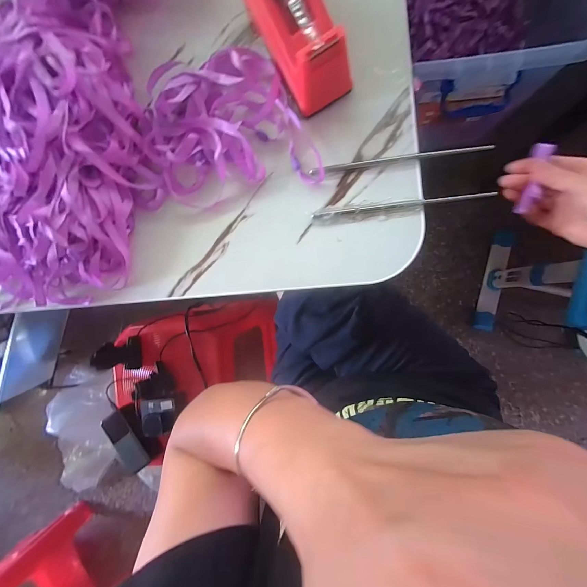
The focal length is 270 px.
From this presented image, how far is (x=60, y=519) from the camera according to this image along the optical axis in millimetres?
1027

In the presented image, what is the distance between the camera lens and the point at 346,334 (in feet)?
1.230

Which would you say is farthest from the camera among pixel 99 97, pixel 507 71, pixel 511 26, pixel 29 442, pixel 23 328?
pixel 29 442

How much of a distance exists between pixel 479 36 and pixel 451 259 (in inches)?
22.76

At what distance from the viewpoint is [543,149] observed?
0.895ft

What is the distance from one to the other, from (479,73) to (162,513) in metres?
0.627

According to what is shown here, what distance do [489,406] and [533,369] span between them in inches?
28.88

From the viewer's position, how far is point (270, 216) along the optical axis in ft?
1.027

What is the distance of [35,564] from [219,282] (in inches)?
52.03

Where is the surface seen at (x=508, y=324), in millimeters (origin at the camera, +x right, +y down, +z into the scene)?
(707, 102, 903)

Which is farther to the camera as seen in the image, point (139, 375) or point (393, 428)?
point (139, 375)

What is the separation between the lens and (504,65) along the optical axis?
1.252 ft

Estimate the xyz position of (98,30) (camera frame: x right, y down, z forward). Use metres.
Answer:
(-0.214, -0.288, 0.301)

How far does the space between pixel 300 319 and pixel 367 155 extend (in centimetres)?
22.8

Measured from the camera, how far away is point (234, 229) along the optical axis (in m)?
0.321

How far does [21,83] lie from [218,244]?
0.248 m

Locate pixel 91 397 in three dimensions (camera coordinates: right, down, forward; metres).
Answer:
(-0.603, 0.311, 0.821)

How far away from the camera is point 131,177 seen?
1.090ft

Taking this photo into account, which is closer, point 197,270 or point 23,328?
point 197,270

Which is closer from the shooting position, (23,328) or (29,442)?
(23,328)

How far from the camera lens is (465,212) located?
2.907ft

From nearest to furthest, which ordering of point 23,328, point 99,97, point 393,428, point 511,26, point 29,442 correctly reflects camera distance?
point 393,428, point 99,97, point 511,26, point 23,328, point 29,442

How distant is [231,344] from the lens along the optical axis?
0.622 m
